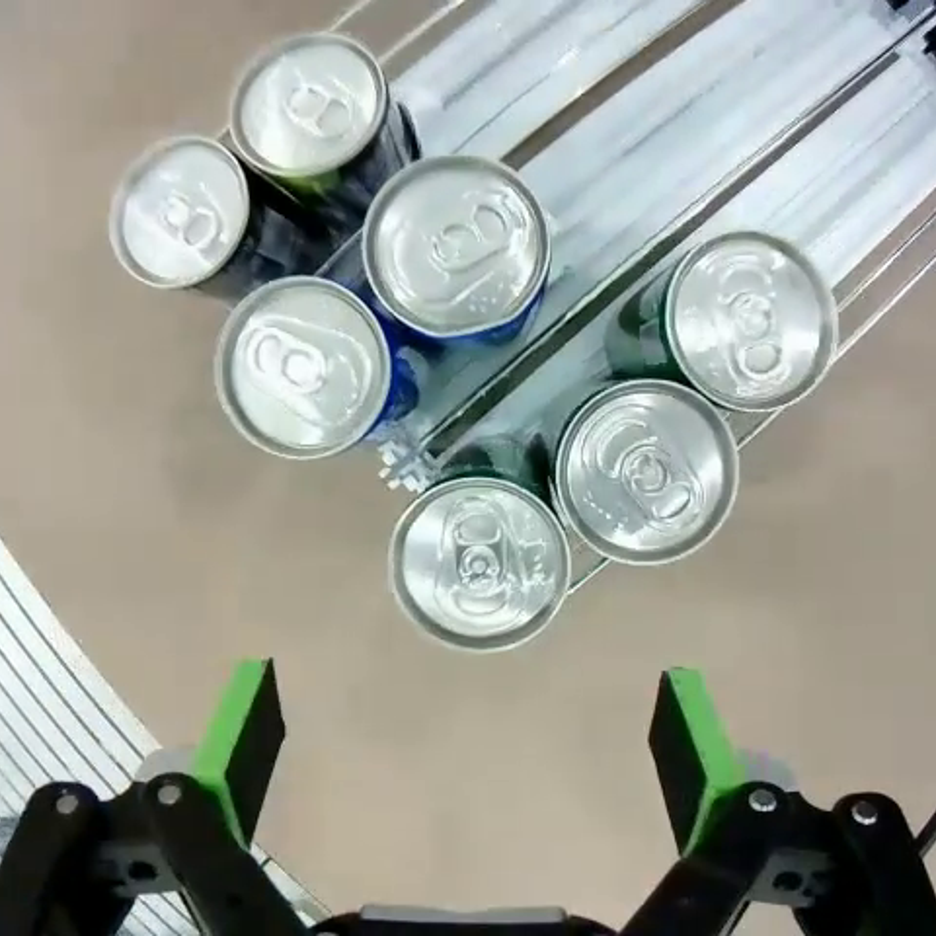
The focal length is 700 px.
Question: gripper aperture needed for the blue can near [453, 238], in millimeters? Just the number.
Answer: 52

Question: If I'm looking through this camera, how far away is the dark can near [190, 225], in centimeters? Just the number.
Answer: 20.5

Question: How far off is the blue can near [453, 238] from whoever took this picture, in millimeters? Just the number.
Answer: 184

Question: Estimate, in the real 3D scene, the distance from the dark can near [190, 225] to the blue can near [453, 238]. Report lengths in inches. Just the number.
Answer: 3.5

